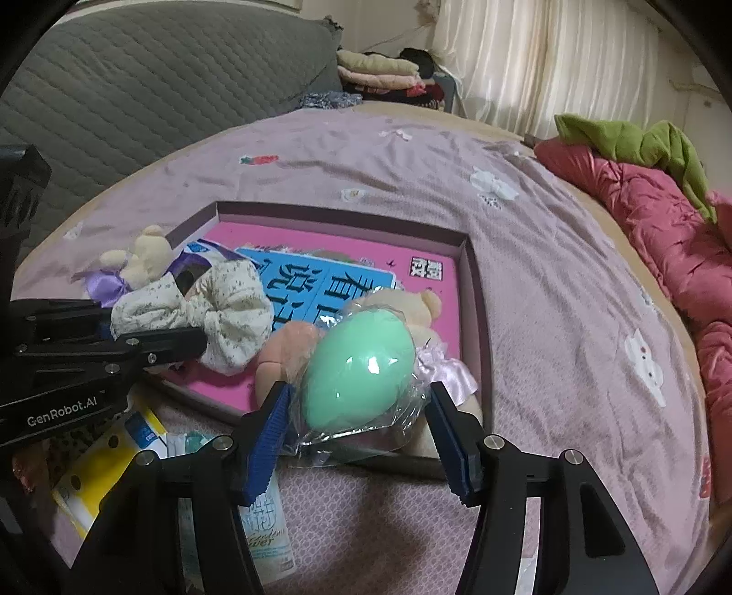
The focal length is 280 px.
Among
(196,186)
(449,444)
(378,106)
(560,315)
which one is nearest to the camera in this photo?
(449,444)

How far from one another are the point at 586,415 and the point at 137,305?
0.992 ft

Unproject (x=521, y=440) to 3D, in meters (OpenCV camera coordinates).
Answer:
(0.103, 0.081, 0.148)

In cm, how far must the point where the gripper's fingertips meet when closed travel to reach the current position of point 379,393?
2.7

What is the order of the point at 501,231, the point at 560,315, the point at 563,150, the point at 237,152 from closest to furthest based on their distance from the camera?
the point at 560,315
the point at 501,231
the point at 237,152
the point at 563,150

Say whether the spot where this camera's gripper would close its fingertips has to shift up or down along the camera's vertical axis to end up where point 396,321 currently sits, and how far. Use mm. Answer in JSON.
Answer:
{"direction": "up", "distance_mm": 33}

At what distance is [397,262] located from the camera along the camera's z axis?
0.266 metres

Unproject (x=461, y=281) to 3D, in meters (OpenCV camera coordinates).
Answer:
(0.091, -0.030, 0.244)

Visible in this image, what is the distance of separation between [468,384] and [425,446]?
0.038m

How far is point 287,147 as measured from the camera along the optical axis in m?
0.491

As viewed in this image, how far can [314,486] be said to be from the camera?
125mm

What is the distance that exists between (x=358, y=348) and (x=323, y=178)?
1.165 feet

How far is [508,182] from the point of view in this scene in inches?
17.47

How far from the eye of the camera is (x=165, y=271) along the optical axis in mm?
201

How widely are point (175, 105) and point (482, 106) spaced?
2.433 metres

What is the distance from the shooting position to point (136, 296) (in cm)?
11.4

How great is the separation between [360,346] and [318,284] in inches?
5.25

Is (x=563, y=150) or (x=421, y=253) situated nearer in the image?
(x=421, y=253)

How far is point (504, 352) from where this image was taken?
19.4 centimetres

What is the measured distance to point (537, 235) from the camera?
31.9 cm

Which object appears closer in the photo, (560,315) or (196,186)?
(560,315)

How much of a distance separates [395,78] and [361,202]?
5.063ft

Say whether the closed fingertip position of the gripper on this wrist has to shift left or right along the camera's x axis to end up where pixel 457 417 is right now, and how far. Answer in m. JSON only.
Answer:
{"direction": "right", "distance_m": 0.032}

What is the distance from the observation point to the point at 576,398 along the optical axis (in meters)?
0.168

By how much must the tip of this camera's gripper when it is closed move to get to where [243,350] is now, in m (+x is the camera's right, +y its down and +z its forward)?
(-0.066, -0.016, 0.017)

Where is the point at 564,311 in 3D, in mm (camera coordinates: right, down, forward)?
(202, -3, 228)

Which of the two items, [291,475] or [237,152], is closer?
[291,475]
